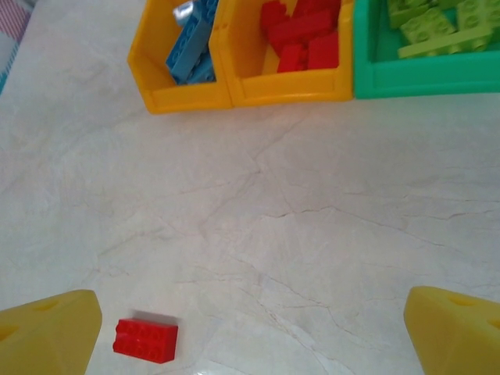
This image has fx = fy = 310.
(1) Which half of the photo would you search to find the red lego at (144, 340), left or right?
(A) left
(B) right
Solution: A
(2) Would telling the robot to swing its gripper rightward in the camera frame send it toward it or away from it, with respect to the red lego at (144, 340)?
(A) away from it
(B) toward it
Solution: A
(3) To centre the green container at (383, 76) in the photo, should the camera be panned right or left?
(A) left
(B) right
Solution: B
